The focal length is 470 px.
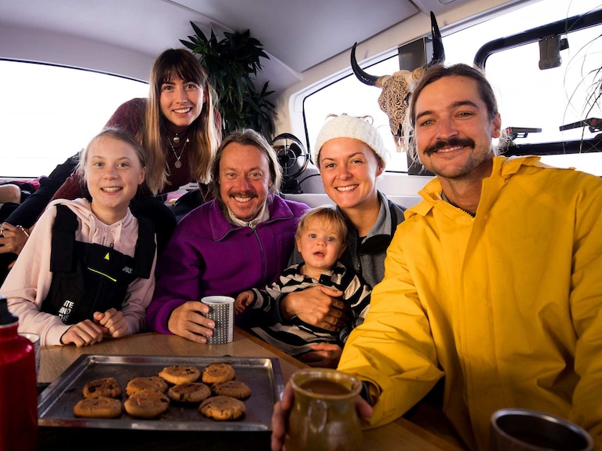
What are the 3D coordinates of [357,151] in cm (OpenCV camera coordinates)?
(25, -32, 206)

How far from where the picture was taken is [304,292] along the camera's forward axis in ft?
6.33

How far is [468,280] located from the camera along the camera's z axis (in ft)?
4.32

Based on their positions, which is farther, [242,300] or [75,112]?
[75,112]

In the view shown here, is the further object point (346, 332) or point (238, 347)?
point (346, 332)

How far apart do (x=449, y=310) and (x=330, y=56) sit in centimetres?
409

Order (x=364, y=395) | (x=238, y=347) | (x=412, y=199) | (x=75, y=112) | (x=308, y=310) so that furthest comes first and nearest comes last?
(x=75, y=112) → (x=412, y=199) → (x=308, y=310) → (x=238, y=347) → (x=364, y=395)

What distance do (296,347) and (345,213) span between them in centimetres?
64

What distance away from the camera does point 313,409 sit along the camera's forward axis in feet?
2.31

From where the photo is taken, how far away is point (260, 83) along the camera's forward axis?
5.91 m

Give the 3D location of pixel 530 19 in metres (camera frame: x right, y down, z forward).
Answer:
(1.56, -1.40, 3.19)

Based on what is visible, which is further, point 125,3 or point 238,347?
point 125,3

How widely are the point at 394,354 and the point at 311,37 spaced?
4.15 meters

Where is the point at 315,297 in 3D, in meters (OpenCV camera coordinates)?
(0.06, 0.29, 1.90)

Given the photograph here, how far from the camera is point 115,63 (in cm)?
604

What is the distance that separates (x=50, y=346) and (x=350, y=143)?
1.38 metres

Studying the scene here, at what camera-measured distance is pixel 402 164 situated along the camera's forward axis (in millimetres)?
4701

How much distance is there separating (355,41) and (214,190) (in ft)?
9.26

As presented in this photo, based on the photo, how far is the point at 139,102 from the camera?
278 centimetres

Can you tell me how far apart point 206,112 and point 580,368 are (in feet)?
8.05

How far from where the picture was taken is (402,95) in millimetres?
3550

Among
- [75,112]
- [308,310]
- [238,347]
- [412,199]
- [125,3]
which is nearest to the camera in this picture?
[238,347]

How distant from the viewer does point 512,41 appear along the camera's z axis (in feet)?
10.9
